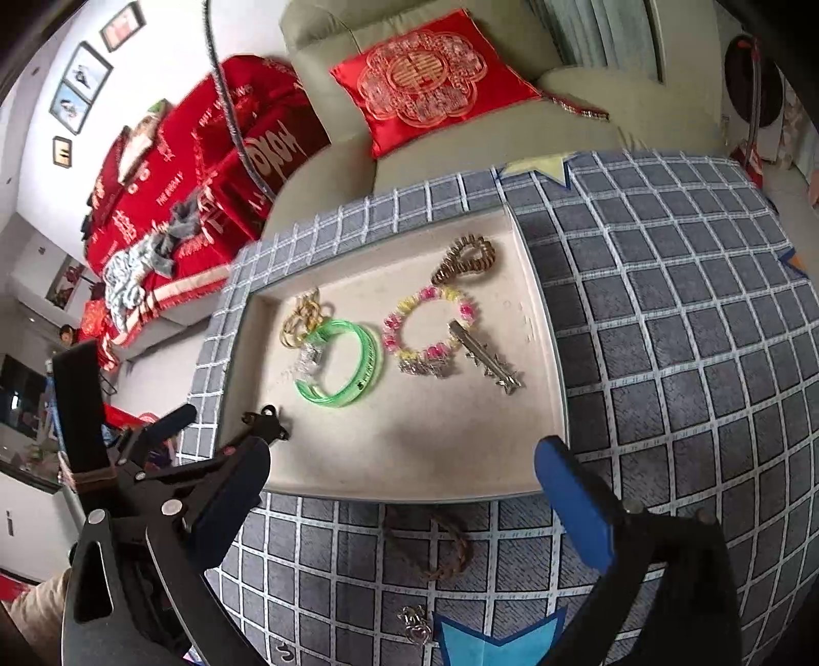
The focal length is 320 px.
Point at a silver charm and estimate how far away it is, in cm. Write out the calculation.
Position in the image: (499, 371)
Endpoints: (449, 330), (516, 388)
Size in the image = sqrt((516 - 449)^2 + (388 - 330)^2) = 89 px
Physical size ≈ 6.0 cm
Depth = focal length * physical size / size in the image = 320 * 6.0 / 89 = 21.6 cm
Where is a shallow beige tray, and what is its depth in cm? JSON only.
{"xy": [453, 438], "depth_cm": 20.1}
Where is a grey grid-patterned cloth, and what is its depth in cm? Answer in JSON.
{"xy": [644, 336], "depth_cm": 17.0}
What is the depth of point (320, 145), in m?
1.030
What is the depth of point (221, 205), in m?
0.694
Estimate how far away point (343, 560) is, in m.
0.195
